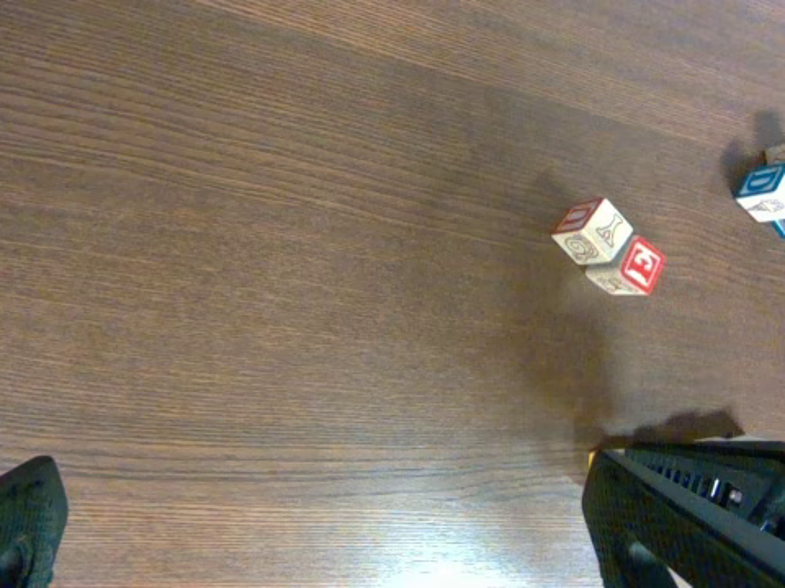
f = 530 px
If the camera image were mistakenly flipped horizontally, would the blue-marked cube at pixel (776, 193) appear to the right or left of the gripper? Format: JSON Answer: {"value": "left"}
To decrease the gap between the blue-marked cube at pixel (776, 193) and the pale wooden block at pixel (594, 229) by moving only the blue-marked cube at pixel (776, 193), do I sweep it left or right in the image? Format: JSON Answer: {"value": "left"}
